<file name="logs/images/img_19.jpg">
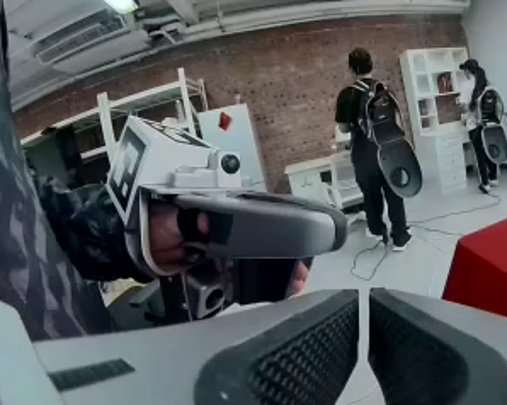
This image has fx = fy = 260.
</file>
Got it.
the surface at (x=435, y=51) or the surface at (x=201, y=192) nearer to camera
The surface at (x=201, y=192)
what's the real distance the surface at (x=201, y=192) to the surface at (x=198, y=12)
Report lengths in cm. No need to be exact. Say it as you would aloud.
Three hundred eighty-five centimetres
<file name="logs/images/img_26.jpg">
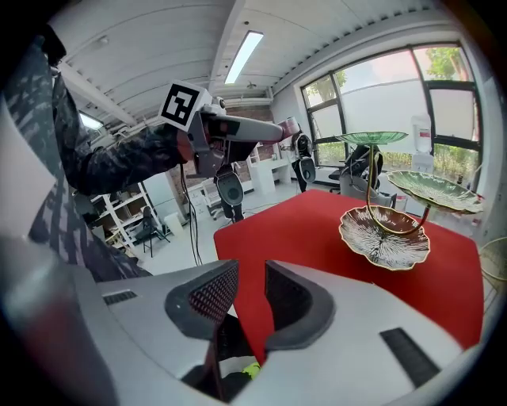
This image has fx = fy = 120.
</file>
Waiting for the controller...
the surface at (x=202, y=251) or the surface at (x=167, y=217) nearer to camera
The surface at (x=202, y=251)
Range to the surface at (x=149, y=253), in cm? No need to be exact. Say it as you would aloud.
One hundred seventy-nine centimetres
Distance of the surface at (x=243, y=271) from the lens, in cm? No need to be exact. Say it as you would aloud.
Twenty-nine centimetres
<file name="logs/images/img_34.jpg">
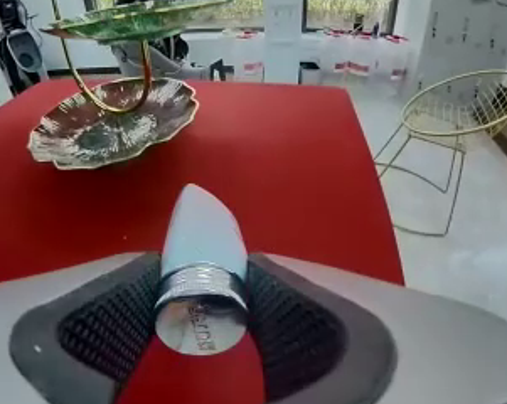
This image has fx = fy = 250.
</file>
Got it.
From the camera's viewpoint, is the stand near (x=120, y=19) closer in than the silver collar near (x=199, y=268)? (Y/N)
N
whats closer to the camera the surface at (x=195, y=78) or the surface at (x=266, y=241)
The surface at (x=266, y=241)
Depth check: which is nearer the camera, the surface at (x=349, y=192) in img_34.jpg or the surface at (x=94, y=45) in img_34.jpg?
The surface at (x=349, y=192) in img_34.jpg
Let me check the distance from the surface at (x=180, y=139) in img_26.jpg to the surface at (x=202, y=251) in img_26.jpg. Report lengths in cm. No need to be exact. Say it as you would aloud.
One hundred eighty-two centimetres
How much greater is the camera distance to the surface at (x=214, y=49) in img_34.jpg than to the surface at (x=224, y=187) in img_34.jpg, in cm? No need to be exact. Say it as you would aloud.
One hundred ninety-four centimetres
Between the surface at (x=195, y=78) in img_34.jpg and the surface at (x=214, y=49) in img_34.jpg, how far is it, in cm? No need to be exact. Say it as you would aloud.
One hundred sixty-four centimetres
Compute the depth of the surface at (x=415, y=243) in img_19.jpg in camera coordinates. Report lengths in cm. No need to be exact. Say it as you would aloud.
One hundred ninety-one centimetres
